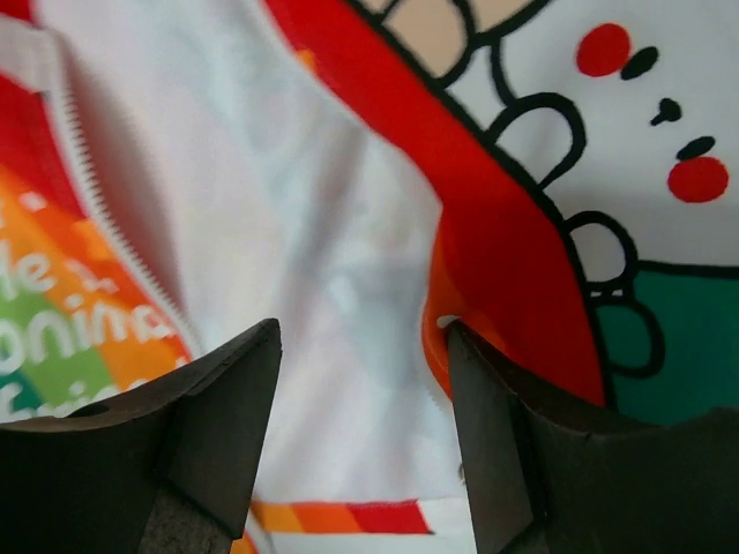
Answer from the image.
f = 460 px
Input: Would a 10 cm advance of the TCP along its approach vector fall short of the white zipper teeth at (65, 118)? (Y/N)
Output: N
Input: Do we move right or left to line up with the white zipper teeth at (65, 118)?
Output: left
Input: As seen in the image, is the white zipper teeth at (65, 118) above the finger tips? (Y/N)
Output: Y
